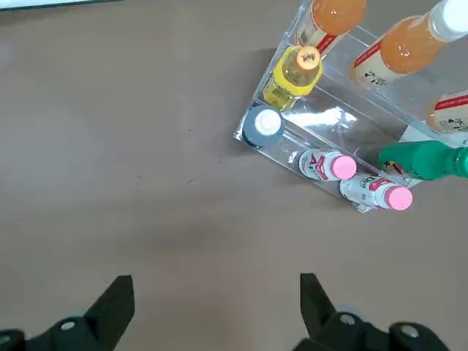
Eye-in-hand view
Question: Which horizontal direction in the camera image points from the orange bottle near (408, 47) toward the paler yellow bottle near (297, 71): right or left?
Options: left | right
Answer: left

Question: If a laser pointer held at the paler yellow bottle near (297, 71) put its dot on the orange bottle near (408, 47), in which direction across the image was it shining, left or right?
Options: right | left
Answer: right

